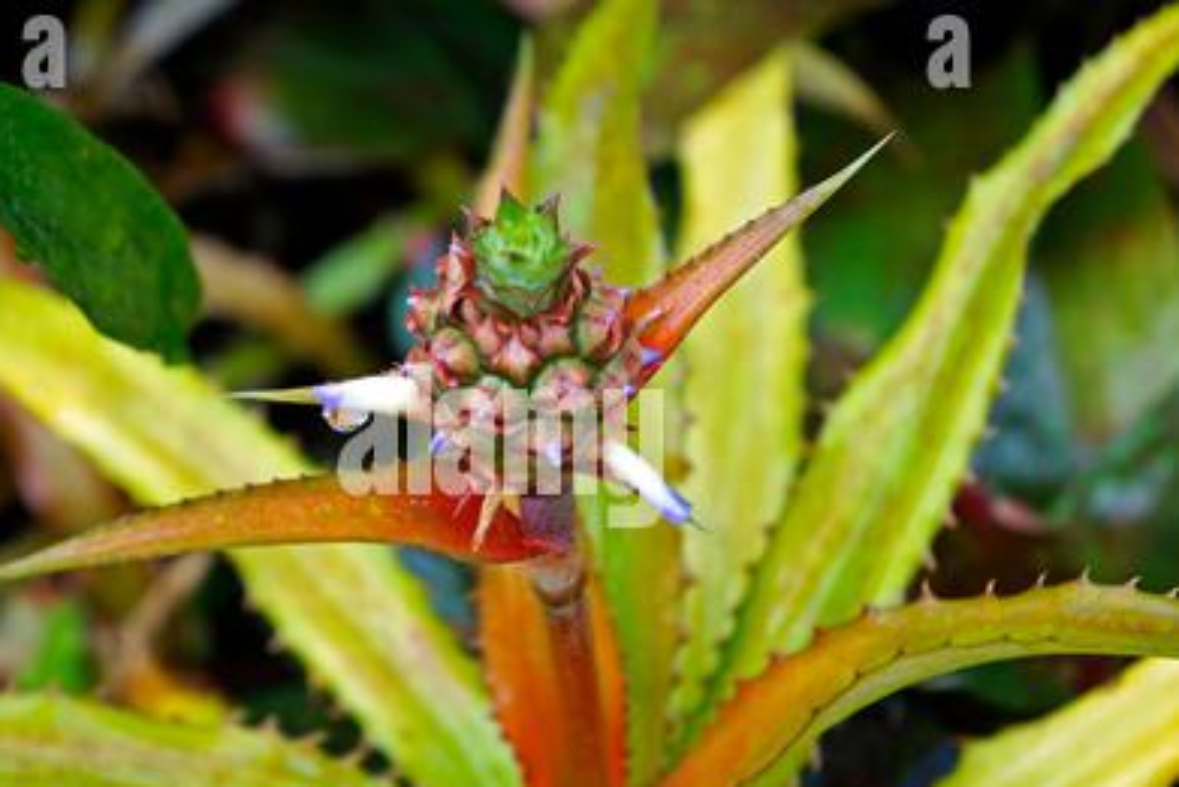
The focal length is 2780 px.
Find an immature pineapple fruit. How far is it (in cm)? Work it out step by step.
Location: (514, 366)
Edges: (408, 309), (689, 508)
Apparent span = sqrt((689 - 408)^2 + (508 - 309)^2) = 344 px
True span ≈ 6.1 cm
Depth = focal length * true span / apparent span = 2780 * 6.1 / 344 = 49.3 cm
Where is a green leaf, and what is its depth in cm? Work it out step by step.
Location: (737, 363)
Edges: (689, 713), (767, 61)
Apparent span = sqrt((767 - 689)^2 + (713 - 61)^2) = 657 px
True span ≈ 16.3 cm
Depth = focal length * true span / apparent span = 2780 * 16.3 / 657 = 69.0 cm
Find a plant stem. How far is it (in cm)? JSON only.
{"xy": [580, 713], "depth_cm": 58.1}
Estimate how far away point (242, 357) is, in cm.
88.7
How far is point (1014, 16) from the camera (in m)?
0.852
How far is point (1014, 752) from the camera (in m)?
0.645
